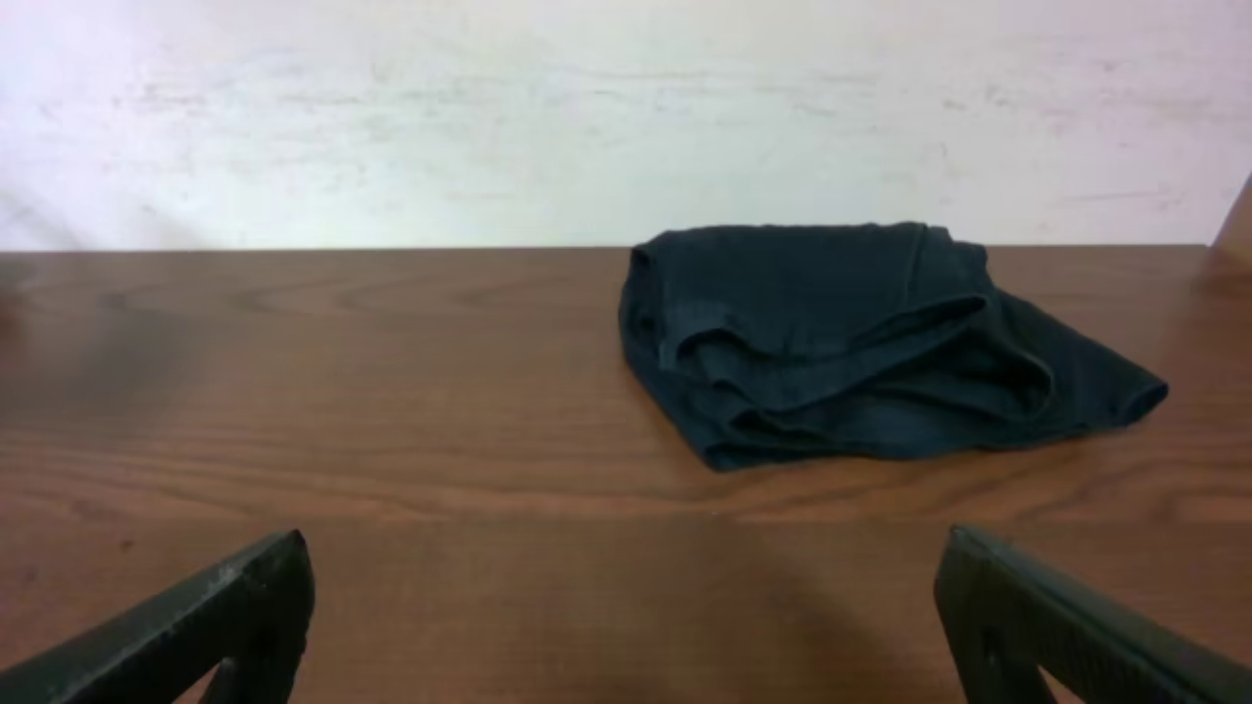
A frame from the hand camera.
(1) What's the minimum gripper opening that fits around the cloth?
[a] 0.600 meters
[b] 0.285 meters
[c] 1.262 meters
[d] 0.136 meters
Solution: [b]
